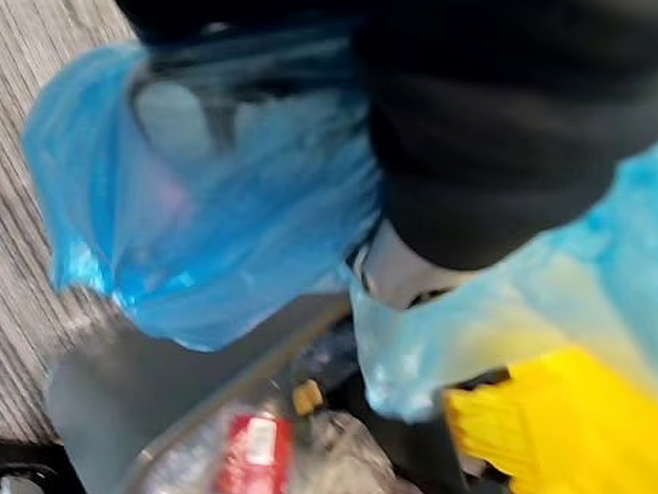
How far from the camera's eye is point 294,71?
0.256 feet

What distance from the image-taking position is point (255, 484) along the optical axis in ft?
1.101

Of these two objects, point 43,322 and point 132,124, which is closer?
point 132,124

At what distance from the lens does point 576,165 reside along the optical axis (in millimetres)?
61

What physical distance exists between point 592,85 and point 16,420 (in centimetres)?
59.4

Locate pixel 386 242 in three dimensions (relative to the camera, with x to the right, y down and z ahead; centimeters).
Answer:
(1.2, -0.1, 9.0)

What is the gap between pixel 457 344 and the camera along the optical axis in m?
0.157

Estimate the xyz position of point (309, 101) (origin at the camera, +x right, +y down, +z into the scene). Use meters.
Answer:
(-0.004, -0.027, 0.081)

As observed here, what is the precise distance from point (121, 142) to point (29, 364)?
494mm

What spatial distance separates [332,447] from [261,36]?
1.267 feet

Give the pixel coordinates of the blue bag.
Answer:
(213, 212)

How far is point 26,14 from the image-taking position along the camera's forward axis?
0.484 meters

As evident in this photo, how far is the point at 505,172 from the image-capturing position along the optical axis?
0.064 m

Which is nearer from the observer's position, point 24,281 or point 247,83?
point 247,83

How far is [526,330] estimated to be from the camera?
166mm

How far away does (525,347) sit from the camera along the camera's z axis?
0.587 ft

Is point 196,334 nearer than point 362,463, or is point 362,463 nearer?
point 196,334

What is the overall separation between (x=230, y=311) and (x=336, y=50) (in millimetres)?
76
